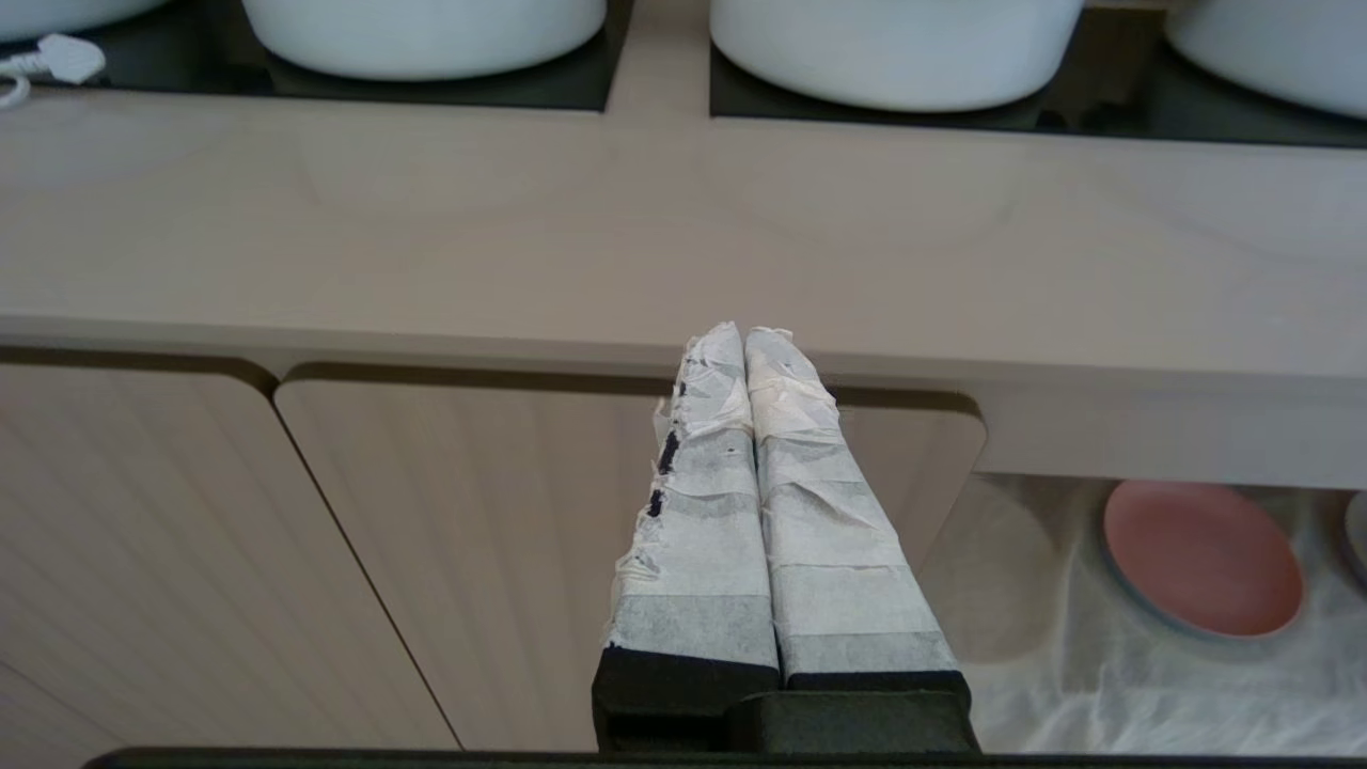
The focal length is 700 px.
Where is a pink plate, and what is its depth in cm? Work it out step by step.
Pixel: (1200, 556)
Opposite edges: (1108, 555), (1299, 563)
Size in the image = sqrt((1299 - 1108)**2 + (563 - 555)**2) = 191 px
True size ~ 20.2 cm
Distance = focal length * true size / size in the image = 700 * 20.2 / 191 = 74.0 cm
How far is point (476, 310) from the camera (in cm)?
33.6
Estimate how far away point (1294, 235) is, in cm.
42.1
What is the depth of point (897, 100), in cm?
49.8
